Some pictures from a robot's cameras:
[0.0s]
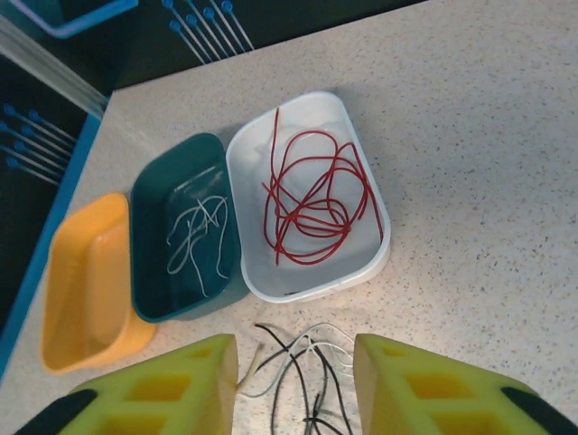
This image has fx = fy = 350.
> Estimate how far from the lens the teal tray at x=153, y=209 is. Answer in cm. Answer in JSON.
{"estimate_cm": 53.5}
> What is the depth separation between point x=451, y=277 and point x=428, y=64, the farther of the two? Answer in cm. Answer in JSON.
{"estimate_cm": 10.8}
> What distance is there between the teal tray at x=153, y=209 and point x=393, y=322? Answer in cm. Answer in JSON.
{"estimate_cm": 37.9}
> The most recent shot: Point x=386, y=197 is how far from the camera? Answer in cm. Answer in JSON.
{"estimate_cm": 41.2}
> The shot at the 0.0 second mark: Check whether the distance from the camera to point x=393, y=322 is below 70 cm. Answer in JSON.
{"estimate": true}
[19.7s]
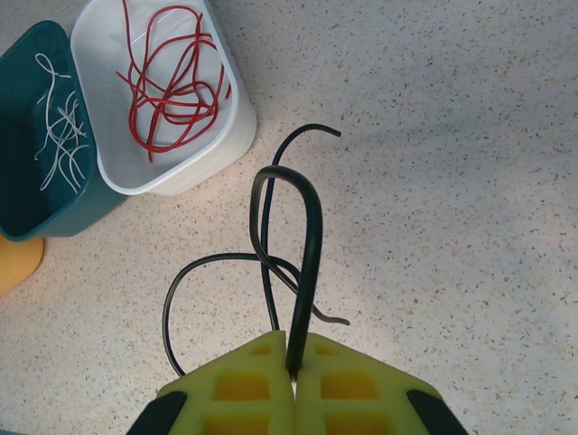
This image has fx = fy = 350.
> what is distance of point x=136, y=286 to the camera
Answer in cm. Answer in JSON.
{"estimate_cm": 38.8}
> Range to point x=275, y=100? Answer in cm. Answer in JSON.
{"estimate_cm": 35.8}
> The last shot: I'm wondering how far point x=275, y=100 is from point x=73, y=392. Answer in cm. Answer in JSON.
{"estimate_cm": 39.5}
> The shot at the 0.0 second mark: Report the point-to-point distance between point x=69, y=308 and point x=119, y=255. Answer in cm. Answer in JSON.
{"estimate_cm": 10.4}
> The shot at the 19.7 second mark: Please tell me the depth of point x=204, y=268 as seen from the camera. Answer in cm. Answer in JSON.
{"estimate_cm": 35.9}
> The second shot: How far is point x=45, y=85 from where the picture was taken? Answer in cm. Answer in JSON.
{"estimate_cm": 47.4}
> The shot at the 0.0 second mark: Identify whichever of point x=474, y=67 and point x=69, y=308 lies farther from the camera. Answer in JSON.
{"estimate": "point x=69, y=308"}
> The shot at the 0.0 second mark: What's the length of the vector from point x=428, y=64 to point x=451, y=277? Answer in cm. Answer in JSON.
{"estimate_cm": 28.3}
